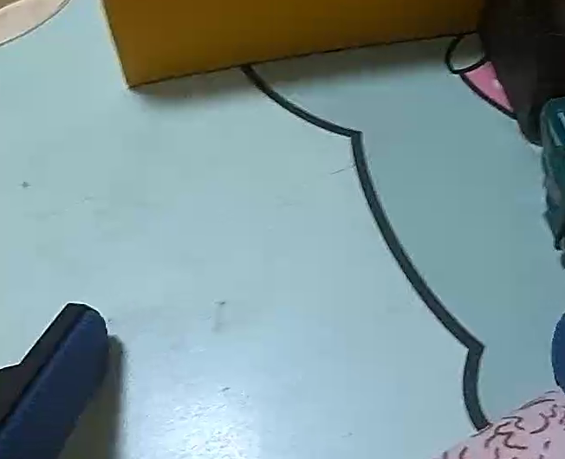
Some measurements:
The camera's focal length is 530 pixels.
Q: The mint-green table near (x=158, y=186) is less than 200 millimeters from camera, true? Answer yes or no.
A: yes
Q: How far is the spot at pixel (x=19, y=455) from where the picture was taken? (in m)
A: 0.076 meters
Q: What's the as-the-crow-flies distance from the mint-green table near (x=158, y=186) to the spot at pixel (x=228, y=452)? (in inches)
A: 3.1 inches
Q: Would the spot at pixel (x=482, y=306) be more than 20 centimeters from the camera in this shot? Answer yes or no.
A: no
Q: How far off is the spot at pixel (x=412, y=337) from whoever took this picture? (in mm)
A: 118 millimeters
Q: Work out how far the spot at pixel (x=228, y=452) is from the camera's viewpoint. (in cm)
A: 10.5 centimeters
